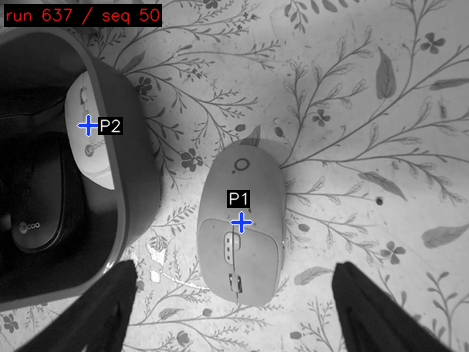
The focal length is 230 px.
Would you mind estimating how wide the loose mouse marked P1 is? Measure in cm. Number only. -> 6.0
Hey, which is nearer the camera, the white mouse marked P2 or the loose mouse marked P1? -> loose mouse
